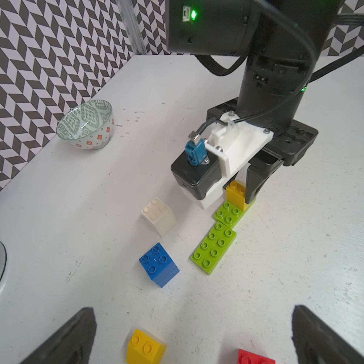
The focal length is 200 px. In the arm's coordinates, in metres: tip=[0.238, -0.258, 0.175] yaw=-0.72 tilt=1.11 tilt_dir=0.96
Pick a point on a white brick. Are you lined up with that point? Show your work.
White brick: pixel (158, 215)
Going straight down, the gripper lands at: (212, 333)
Gap right in the picture: about -0.056 m
Gap up in the picture: about 0.123 m
Picture right, in the arm's axes = (cos(yaw), sin(yaw)) = (cos(-0.72), sin(-0.72)) = (0.752, -0.659)
Picture up, in the arm's axes = (-sin(yaw), cos(yaw)) = (0.659, 0.752)
Move = gap right * picture right + gap up * picture up = -0.056 * (0.752, -0.659) + 0.123 * (0.659, 0.752) = (0.039, 0.129) m
Target = tip + move = (0.238, -0.258) + (0.039, 0.129) = (0.277, -0.129) m
Distance to move = sqrt(0.039^2 + 0.129^2) = 0.135 m
Lined up (within 0.02 m)? 0.135 >= 0.02, so no
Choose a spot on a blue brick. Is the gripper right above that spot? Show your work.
Blue brick: pixel (159, 264)
Going straight down, the gripper lands at: (212, 333)
Gap right in the picture: about -0.052 m
Gap up in the picture: about 0.062 m
Picture right, in the arm's axes = (cos(yaw), sin(yaw)) = (cos(-0.72), sin(-0.72)) = (0.752, -0.659)
Picture up, in the arm's axes = (-sin(yaw), cos(yaw)) = (0.659, 0.752)
Move = gap right * picture right + gap up * picture up = -0.052 * (0.752, -0.659) + 0.062 * (0.659, 0.752) = (0.002, 0.081) m
Target = tip + move = (0.238, -0.258) + (0.002, 0.081) = (0.240, -0.177) m
Distance to move = sqrt(0.002^2 + 0.081^2) = 0.081 m
Lined up (within 0.02 m)? 0.081 >= 0.02, so no
